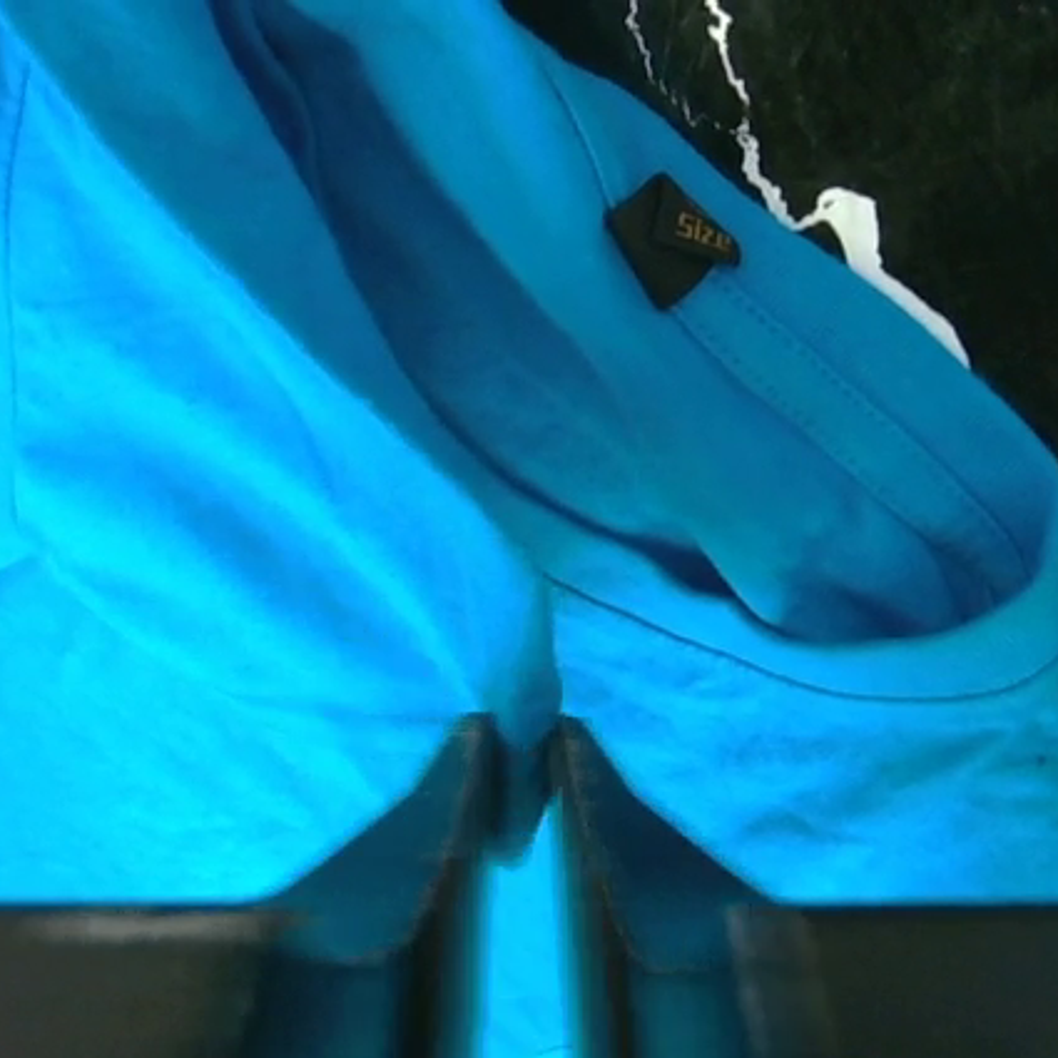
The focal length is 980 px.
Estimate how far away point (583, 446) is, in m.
0.181
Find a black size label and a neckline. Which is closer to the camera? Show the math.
Black size label: pixel (673, 237), depth ≈ 14.9 cm
Neckline: pixel (822, 675), depth ≈ 17.6 cm
Compare the depths: 14.9 < 17.6
Answer: black size label
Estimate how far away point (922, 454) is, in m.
0.154
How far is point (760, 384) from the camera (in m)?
0.159
